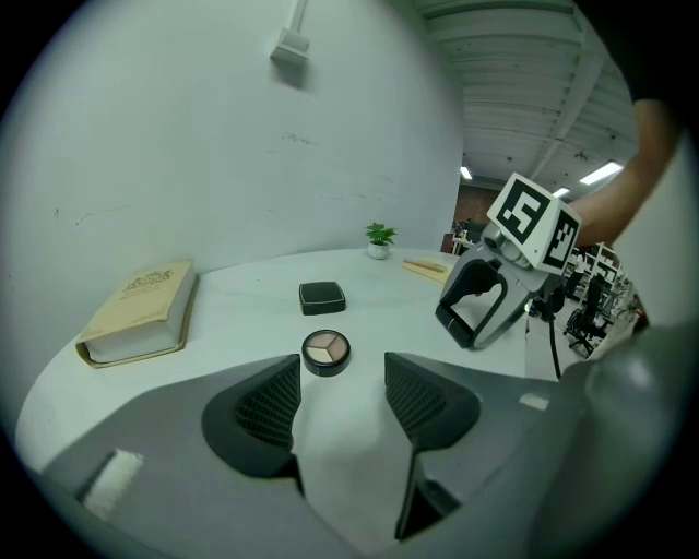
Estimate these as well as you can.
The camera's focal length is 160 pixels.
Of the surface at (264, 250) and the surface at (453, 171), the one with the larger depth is the surface at (453, 171).
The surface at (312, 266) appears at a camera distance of 394 millimetres.
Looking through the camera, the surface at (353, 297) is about 281 millimetres away.
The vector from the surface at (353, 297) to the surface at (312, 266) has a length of 157 millimetres.
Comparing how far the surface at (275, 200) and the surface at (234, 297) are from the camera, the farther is the surface at (275, 200).
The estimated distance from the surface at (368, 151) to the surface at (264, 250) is 496 millimetres.
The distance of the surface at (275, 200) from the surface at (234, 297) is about 260 millimetres.
